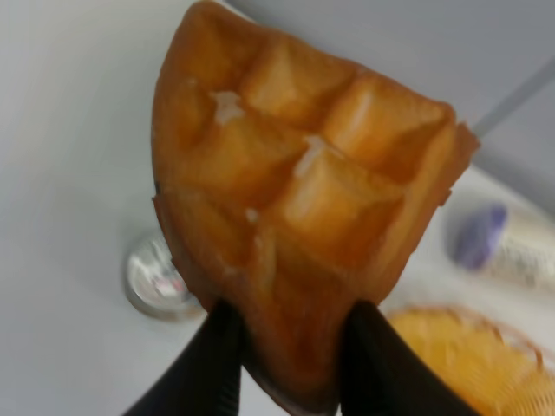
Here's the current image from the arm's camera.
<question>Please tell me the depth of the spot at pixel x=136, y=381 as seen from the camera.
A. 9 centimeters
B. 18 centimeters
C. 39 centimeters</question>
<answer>C</answer>
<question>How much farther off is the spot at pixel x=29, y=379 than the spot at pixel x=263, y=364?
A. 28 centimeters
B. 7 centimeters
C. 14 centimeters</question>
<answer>A</answer>
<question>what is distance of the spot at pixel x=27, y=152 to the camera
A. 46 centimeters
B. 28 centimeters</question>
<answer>A</answer>
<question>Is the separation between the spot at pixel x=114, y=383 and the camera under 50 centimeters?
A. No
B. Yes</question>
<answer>B</answer>
